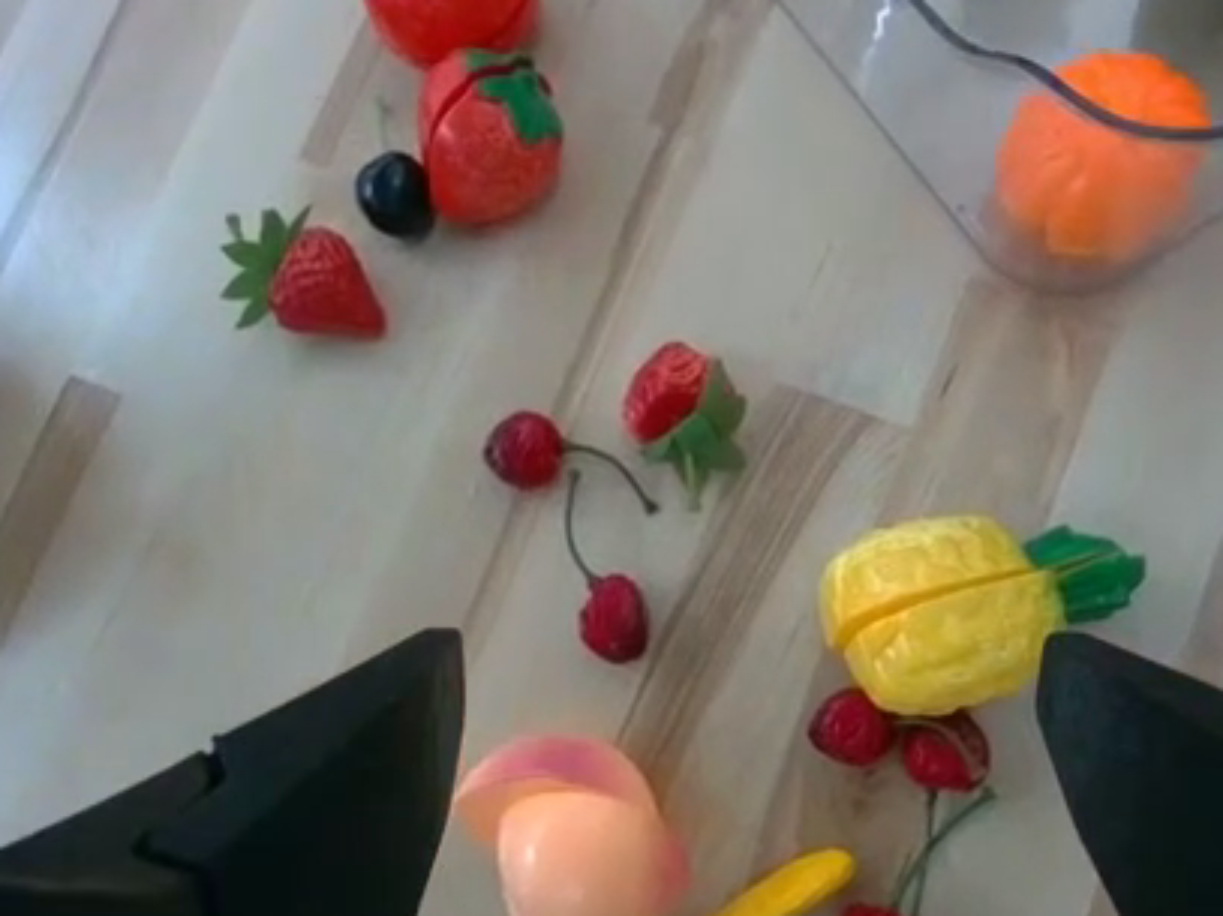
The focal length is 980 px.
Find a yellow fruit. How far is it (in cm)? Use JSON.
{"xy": [942, 599], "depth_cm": 22.7}
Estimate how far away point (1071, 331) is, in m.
0.27
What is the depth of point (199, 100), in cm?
33.4
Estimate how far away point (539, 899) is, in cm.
23.3
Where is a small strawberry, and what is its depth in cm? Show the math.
Position in the image: (680, 397)
Edge pixels: (644, 366), (735, 470)
Span in pixels = sqrt((735 - 644)**2 + (470 - 366)**2) = 138 px
Physical span ~ 3.8 cm
Depth = focal length * physical span / span in pixels = 980 * 3.8 / 138 = 27.0 cm
